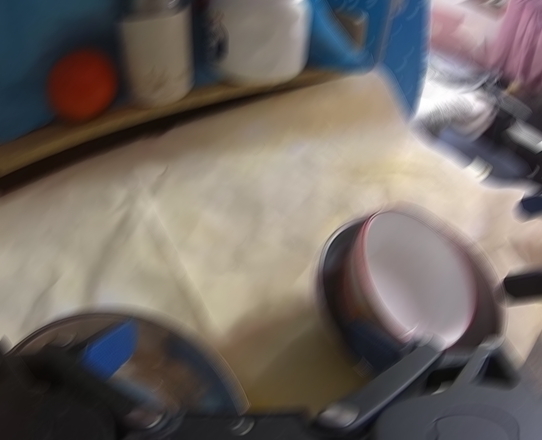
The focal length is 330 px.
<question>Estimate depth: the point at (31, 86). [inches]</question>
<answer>It's about 9.9 inches away.</answer>
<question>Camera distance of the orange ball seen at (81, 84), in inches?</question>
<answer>The camera is 9.9 inches from the orange ball seen at (81, 84).</answer>
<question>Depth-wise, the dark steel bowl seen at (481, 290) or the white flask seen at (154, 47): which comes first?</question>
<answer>The dark steel bowl, by the look of it.</answer>
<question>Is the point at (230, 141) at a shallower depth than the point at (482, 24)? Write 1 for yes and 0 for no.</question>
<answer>1</answer>
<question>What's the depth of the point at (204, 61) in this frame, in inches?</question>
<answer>Somewhere near 13.4 inches.</answer>
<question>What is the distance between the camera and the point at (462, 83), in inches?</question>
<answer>The point at (462, 83) sits about 68.9 inches away.</answer>
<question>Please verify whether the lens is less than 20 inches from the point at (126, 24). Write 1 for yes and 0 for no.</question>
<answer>1</answer>
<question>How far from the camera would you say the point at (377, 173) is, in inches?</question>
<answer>Roughly 13.5 inches from the viewpoint.</answer>
